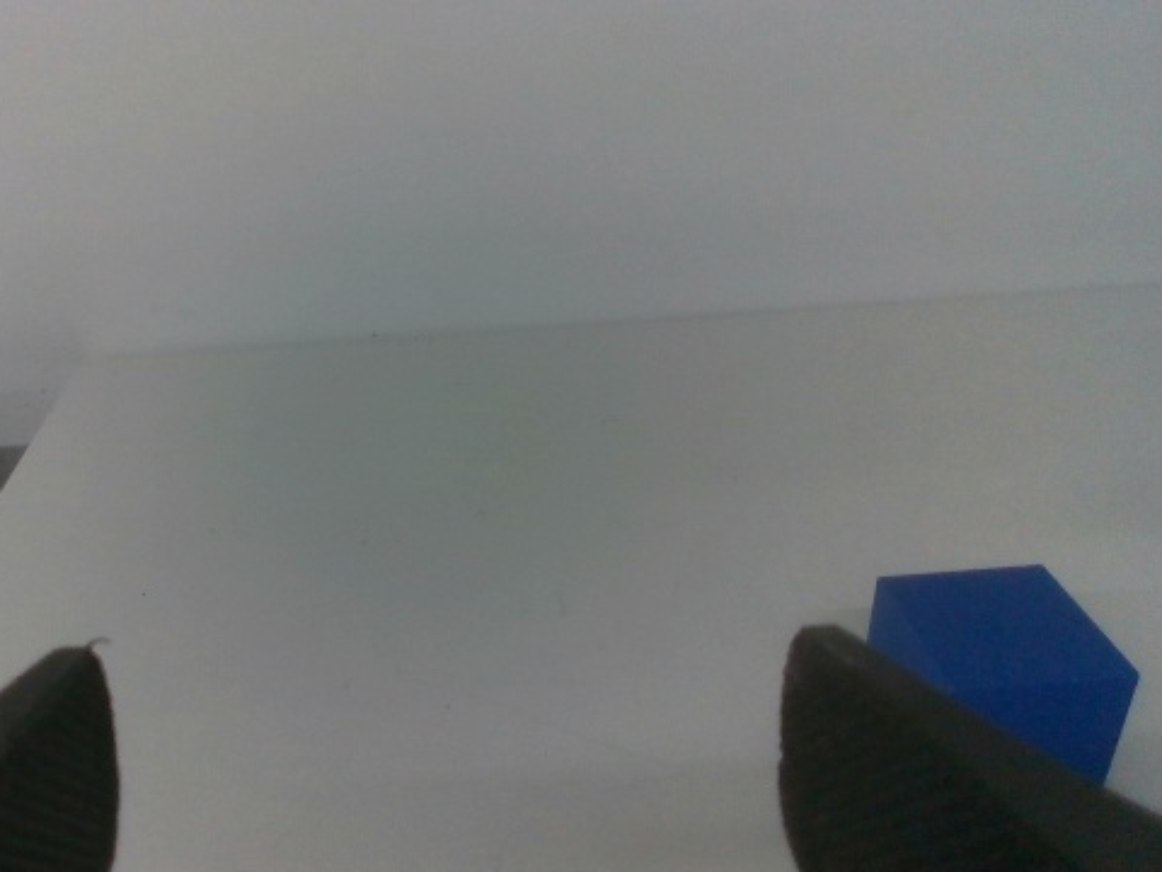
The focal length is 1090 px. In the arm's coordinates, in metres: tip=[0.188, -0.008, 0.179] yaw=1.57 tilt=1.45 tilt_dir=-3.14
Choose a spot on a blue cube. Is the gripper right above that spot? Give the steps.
Blue cube: at (993, 667)
Where the gripper would land: below the image
Gap right in the image: about 0.142 m
Gap up in the image: about 0.129 m
Image right, in the arm's axes = (cos(yaw), sin(yaw)) = (cos(1.57), sin(1.57)) = (0.001, 1.000)
Image up, in the arm's axes = (-sin(yaw), cos(yaw)) = (-1.000, 0.001)
Move = gap right * image right + gap up * image up = 0.142 * (0.001, 1.000) + 0.129 * (-1.000, 0.001) = (-0.129, 0.142) m
Goal = tip + move = (0.188, -0.008) + (-0.129, 0.142) = (0.059, 0.134) m
Length of the move = sqrt((-0.129)^2 + 0.142^2) = 0.192 m
Lined up (within 0.02 m)? 0.192 >= 0.02, so no
